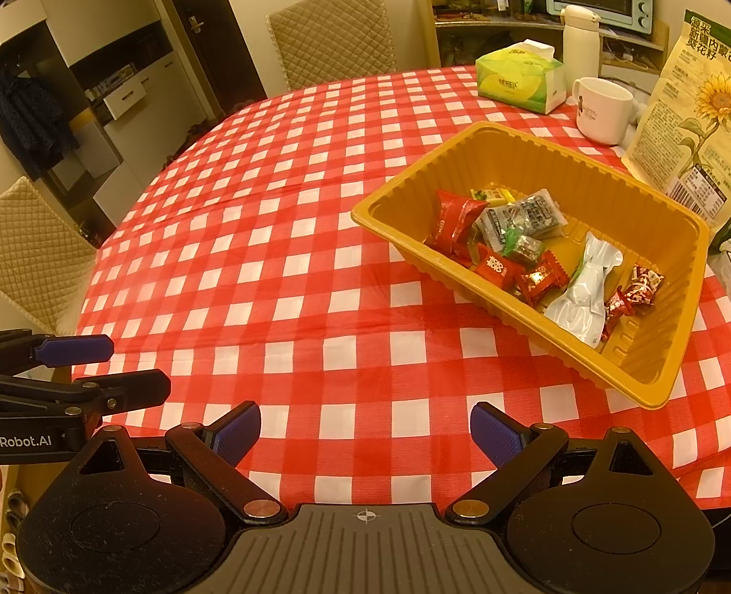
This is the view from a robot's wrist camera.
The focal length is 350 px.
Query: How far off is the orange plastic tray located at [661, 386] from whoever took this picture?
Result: 15.4cm
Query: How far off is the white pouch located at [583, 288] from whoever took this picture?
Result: 25.4cm
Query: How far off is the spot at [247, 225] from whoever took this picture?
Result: 44.0cm
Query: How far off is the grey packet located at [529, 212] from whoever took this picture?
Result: 31.3cm
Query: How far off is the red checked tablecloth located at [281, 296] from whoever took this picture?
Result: 35.2cm
